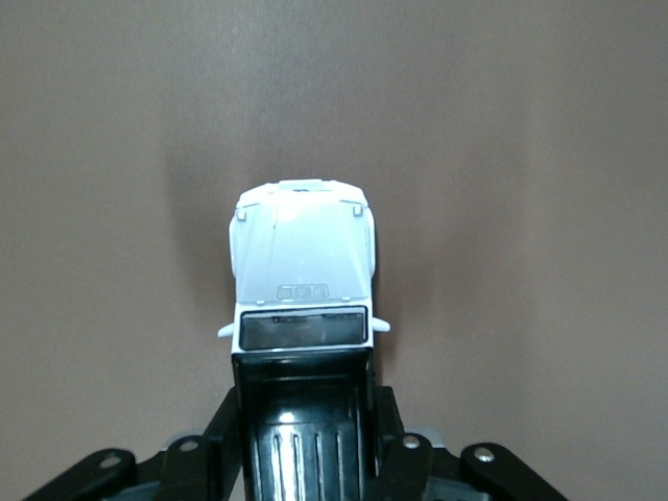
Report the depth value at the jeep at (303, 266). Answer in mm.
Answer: 133 millimetres.
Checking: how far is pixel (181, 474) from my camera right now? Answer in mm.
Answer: 98 millimetres.
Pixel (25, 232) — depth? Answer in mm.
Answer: 162 millimetres.
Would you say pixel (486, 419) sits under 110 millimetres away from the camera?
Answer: Nope.
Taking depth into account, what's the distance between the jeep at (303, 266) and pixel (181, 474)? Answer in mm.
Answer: 66 millimetres.
